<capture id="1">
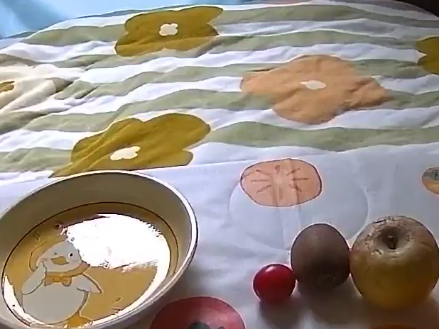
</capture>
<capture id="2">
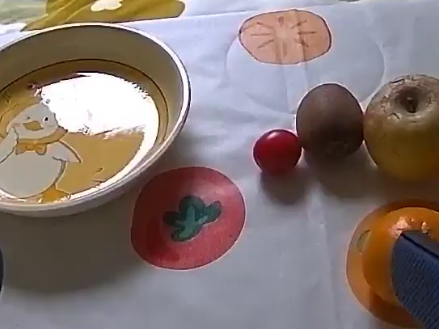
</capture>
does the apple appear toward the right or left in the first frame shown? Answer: right
